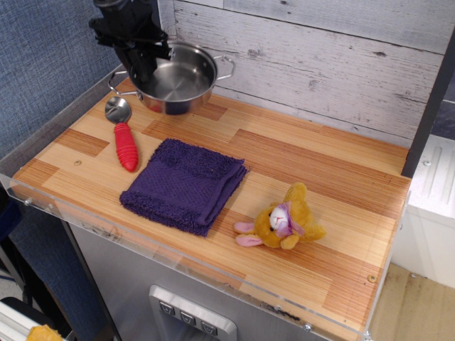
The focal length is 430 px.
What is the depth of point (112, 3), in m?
0.416
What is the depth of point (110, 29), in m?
0.457
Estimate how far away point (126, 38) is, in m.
0.457
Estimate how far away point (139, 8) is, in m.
0.452
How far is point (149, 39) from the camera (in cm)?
44.7
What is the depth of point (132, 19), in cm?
44.7
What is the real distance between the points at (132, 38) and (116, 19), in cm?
2.4
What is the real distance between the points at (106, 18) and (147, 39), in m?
0.047
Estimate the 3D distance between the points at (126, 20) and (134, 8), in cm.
1.7
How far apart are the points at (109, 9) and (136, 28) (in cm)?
3.5
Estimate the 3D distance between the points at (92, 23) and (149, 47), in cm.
7.4
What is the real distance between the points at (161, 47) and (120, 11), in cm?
5.6
